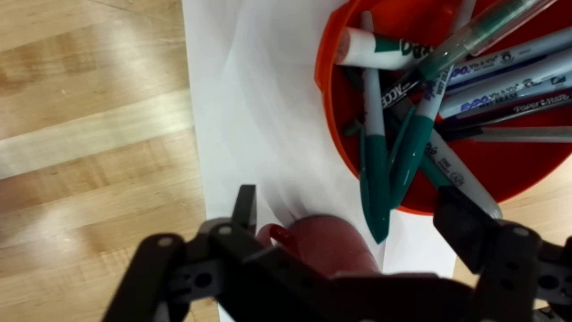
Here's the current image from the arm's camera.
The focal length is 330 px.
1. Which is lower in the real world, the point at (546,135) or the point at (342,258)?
the point at (342,258)
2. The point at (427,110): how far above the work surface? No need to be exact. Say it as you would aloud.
seven centimetres
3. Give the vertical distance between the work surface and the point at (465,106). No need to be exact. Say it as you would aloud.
six centimetres
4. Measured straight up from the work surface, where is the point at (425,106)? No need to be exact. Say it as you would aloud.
seven centimetres
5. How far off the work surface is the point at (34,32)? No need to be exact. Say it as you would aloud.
zero centimetres
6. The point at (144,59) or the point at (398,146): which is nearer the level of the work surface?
the point at (144,59)
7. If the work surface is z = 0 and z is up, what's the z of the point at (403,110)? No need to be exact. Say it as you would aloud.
six centimetres
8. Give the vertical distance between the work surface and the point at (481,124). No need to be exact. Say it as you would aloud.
six centimetres
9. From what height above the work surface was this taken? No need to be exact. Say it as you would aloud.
twenty-three centimetres
